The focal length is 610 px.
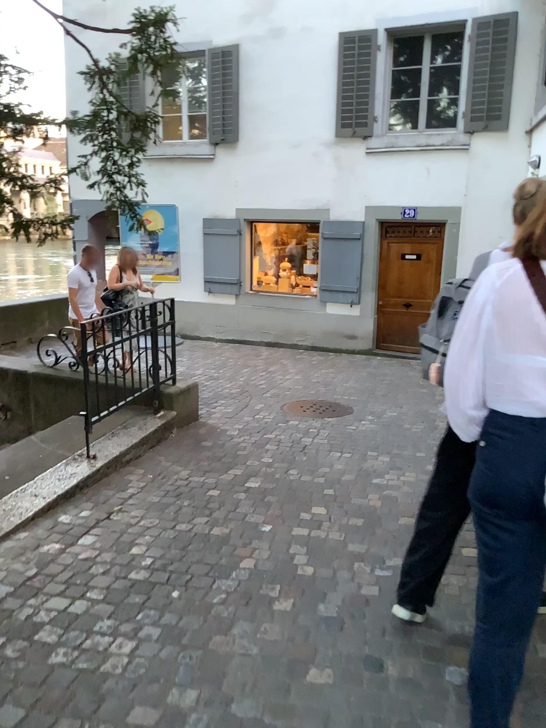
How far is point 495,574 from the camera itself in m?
1.59

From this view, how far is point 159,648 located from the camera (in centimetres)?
228

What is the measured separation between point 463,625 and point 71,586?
66.8 inches

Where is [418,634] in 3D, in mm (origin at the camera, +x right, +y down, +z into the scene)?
(571, 1087, 2369)

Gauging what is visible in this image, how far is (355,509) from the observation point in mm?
3545

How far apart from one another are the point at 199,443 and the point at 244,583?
2.17 m

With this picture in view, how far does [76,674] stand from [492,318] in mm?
1843

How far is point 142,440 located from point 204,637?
2.48m

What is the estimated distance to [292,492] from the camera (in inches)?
150

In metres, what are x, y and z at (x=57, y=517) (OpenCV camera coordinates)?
(-1.21, 0.91, 3.42)

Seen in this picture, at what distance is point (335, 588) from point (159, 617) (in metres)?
0.77

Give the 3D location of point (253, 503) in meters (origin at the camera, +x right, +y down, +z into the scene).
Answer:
(-0.11, 0.89, 3.64)

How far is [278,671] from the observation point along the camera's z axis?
2.14m

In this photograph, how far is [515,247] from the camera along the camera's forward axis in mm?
1492

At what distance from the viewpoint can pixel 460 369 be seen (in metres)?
1.56

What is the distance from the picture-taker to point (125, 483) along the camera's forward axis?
3965 mm

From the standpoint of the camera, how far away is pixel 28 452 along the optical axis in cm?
428
